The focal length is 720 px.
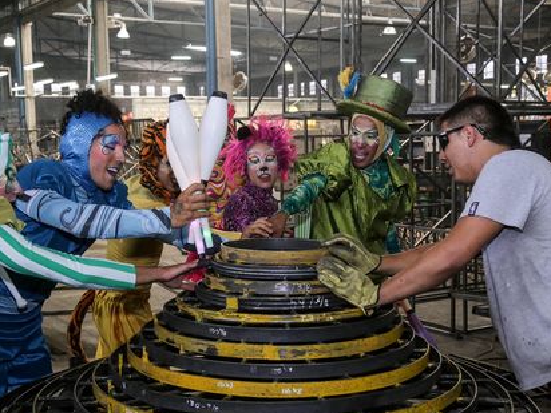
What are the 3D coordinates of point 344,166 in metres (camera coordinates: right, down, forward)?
(0.32, -0.19, 3.34)

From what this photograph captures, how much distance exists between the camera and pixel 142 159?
4009 millimetres

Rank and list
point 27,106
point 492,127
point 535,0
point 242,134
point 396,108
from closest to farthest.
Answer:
point 492,127 < point 396,108 < point 242,134 < point 535,0 < point 27,106

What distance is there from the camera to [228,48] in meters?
11.4

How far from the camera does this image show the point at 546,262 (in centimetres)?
210

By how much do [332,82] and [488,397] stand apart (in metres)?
33.2

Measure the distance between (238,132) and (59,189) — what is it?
5.03 feet

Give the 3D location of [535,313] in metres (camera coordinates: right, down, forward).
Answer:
(0.77, 0.32, 2.13)

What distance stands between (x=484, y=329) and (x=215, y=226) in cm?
316

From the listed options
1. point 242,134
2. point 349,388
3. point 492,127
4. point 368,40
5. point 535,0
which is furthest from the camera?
point 368,40

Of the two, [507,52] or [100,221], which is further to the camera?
[507,52]

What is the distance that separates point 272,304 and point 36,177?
115cm

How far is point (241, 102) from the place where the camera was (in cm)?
2558

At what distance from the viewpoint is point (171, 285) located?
2.83 meters

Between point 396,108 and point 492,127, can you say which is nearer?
point 492,127

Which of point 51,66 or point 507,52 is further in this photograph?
point 51,66

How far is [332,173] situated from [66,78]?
31.1 m

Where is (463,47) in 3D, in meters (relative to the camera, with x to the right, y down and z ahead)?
(2.46, -2.08, 9.47)

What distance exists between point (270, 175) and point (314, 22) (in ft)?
71.3

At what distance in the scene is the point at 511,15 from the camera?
20417 mm

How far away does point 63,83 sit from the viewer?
103ft

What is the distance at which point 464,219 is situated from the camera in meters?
2.06

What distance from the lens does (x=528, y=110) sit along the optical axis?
5.50 m
